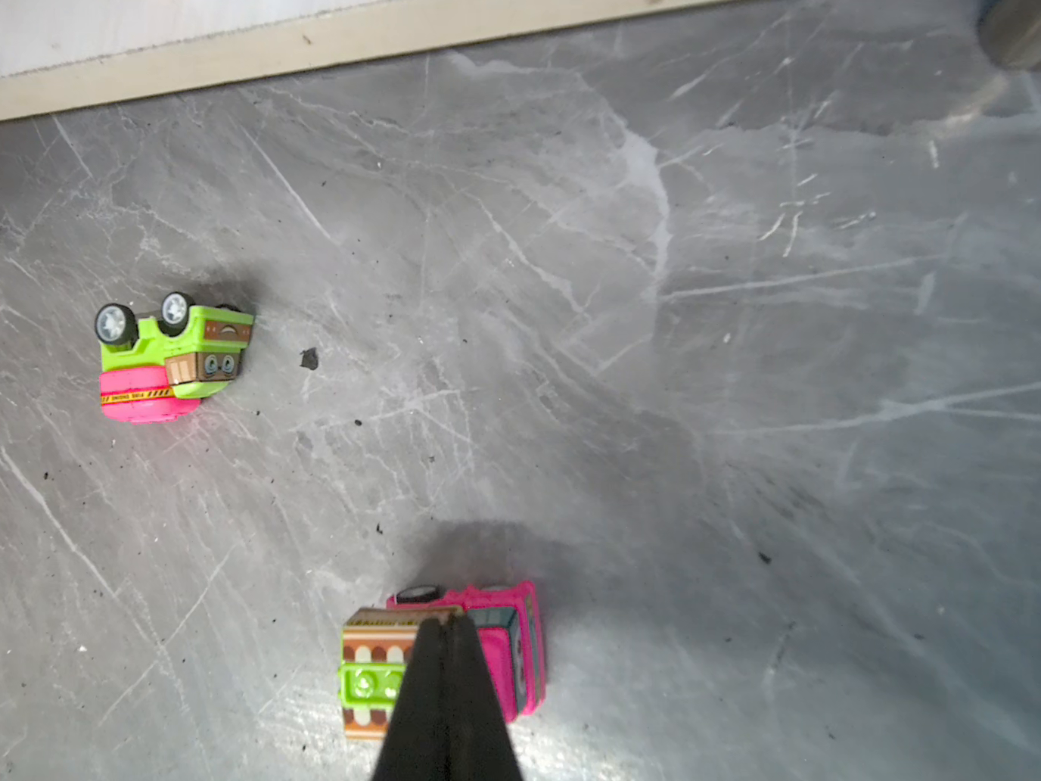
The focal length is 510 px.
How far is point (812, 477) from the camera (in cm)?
13.5
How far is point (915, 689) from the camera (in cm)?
12.2
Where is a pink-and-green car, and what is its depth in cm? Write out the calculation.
Location: (172, 355)
Edges: (101, 362), (242, 352)
Size in the image = sqrt((242 - 101)**2 + (362 - 352)**2) = 141 px
Real size ~ 4.7 cm
Depth = focal length * real size / size in the image = 510 * 4.7 / 141 = 17.0 cm
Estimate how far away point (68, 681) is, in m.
0.19
